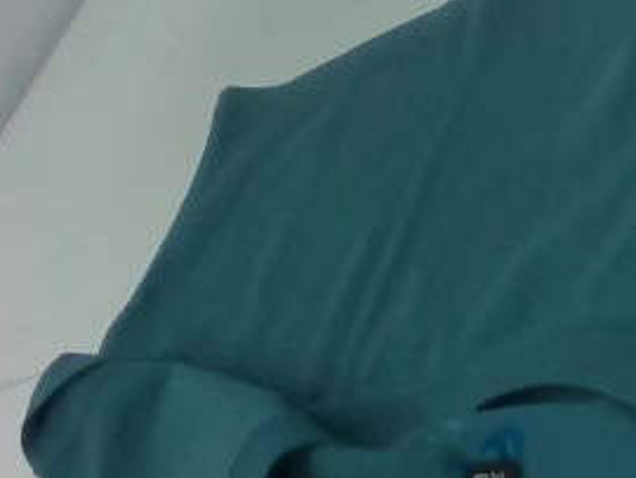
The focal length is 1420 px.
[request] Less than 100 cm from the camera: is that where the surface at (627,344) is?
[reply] Yes
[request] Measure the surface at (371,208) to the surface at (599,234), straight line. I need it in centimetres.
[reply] Estimated: 14.2 cm.
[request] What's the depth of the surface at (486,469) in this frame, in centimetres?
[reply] I'd say 42.7 cm.
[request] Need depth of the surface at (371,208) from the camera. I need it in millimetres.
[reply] Approximately 594 mm.
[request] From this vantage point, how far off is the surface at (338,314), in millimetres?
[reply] Close to 557 mm.
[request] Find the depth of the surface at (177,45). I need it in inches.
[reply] Roughly 36.5 in.
